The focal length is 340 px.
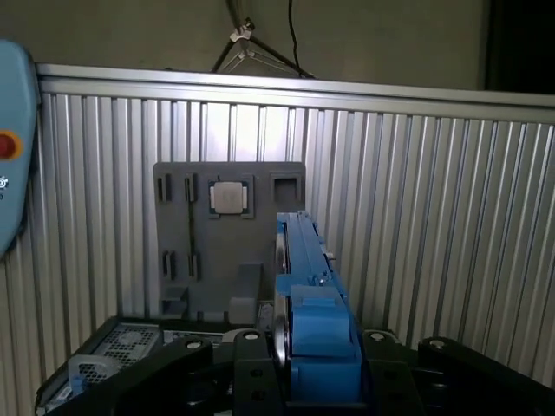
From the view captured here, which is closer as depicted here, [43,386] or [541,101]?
[43,386]

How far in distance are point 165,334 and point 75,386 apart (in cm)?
15.4

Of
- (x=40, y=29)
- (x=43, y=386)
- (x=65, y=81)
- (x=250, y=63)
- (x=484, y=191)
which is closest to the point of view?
(x=43, y=386)

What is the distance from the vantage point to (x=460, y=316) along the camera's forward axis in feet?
1.681

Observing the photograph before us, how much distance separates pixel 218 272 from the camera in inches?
19.25

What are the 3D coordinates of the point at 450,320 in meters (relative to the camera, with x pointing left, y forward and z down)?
(-0.261, 0.515, 0.164)

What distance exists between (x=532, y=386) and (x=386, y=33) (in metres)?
1.289

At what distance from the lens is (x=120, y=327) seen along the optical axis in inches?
19.36

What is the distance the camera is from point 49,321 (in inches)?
19.85

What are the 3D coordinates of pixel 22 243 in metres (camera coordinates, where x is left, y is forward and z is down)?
(0.364, 0.484, 0.045)

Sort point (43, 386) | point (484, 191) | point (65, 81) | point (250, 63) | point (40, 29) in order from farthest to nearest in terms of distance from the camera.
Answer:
point (40, 29) > point (250, 63) > point (484, 191) > point (65, 81) > point (43, 386)

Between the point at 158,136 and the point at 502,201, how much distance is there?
490 mm

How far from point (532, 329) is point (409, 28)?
1.032 metres

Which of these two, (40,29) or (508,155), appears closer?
(508,155)

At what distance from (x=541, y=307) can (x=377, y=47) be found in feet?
3.151

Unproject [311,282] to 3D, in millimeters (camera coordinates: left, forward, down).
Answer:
(-13, 133, 27)

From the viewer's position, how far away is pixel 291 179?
1.523 ft

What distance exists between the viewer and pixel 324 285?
0.130 meters

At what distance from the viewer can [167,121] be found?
17.94 inches

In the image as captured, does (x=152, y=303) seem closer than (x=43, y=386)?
No

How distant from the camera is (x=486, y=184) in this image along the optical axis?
1.585ft

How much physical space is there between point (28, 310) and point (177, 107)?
373 millimetres

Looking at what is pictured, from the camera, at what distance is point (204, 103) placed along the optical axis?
454 millimetres
